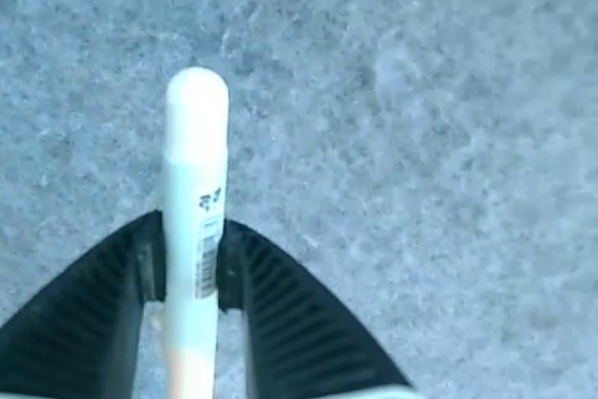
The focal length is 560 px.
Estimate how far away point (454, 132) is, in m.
0.200
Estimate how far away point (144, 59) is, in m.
0.192
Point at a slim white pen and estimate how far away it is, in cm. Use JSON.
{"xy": [196, 137], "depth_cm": 10.4}
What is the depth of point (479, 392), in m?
0.249
